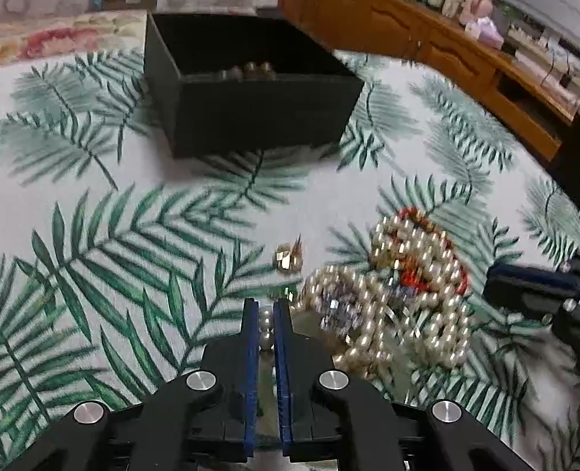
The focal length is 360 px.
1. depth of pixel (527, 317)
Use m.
0.156 meters.
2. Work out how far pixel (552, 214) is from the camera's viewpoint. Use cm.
31.1 centimeters.
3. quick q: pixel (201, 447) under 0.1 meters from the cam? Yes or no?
Yes.
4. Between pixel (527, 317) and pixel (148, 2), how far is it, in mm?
1985 millimeters.
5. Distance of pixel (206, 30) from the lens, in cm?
26.2 centimeters.
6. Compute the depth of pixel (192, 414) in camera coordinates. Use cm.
7.0 centimeters.
